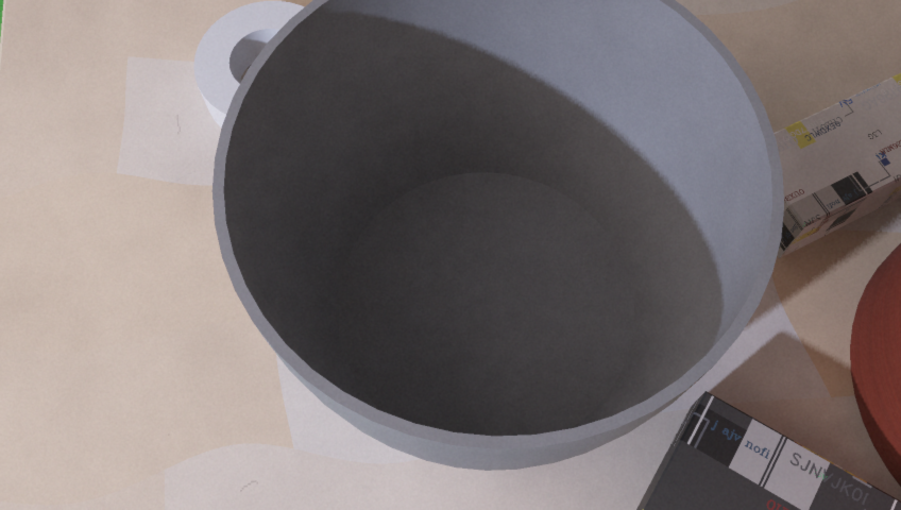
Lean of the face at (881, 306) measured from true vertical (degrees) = 1°
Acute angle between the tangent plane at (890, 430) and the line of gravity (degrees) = 1°
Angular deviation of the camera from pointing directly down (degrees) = 23°
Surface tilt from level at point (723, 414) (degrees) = 0°
